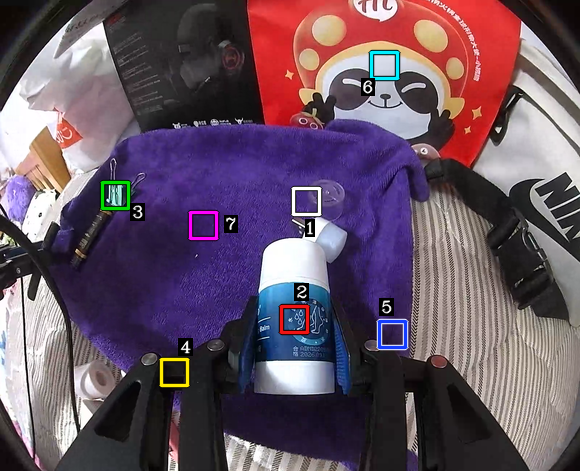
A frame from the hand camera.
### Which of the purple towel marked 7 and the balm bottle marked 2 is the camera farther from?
I'd go with the purple towel.

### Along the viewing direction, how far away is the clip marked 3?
I'd estimate 181 mm.

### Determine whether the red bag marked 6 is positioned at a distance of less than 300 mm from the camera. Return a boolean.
True

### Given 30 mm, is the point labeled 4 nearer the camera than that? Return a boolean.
False

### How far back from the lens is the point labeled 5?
Looks like 90 mm.

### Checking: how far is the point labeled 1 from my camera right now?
169 mm or so.

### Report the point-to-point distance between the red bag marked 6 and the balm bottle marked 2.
About 188 mm.

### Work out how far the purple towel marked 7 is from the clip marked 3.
roughly 131 mm

